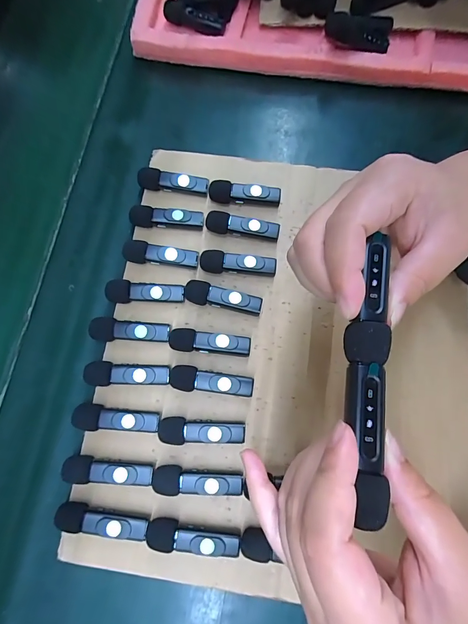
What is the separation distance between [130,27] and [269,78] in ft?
0.498

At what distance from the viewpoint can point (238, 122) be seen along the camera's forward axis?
1.097 feet

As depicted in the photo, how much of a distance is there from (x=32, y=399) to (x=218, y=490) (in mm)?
170

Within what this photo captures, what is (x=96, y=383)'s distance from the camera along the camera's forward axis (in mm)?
255

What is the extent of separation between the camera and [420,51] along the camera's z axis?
1.078 feet

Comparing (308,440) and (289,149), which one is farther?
(289,149)

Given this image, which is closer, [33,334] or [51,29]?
[33,334]

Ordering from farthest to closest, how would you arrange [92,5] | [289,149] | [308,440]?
[92,5], [289,149], [308,440]

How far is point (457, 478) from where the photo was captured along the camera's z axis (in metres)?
0.247

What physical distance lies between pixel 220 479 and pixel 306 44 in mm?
406

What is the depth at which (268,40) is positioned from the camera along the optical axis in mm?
333

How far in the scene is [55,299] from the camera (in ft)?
0.951

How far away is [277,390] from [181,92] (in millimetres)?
316

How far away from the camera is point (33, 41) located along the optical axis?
0.486 m

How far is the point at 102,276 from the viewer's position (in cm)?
29.1

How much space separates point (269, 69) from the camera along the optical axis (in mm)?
340

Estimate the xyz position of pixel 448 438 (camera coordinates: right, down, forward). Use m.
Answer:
(0.168, 0.099, 0.259)

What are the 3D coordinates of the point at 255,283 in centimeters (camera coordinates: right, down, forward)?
(1.9, -2.5, 28.9)

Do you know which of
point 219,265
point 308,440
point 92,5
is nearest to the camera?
point 308,440

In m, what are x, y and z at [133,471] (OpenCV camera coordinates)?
(-0.072, 0.115, 0.238)

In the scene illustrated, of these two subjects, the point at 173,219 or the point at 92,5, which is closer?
the point at 173,219

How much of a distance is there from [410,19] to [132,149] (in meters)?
0.307

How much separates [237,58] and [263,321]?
0.889 feet
